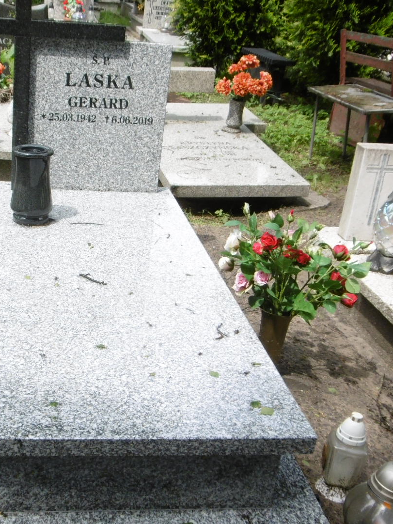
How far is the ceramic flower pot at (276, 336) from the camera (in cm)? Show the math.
Opposite edges: (283, 315), (274, 364)
Physical span ≈ 17.3 cm
Span in pixels = √((283 - 274)² + (364 - 315)²) = 50 px
Focal length ≈ 690 px
Depth = focal length × physical span / span in pixels = 690 × 17.3 / 50 = 238.7 cm
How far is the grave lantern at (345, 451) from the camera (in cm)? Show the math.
Opposite edges: (354, 411), (336, 502)
Physical span ≈ 23.1 cm
Span in pixels = √((354 - 336)² + (502 - 411)²) = 93 px
Depth = focal length × physical span / span in pixels = 690 × 23.1 / 93 = 171.4 cm
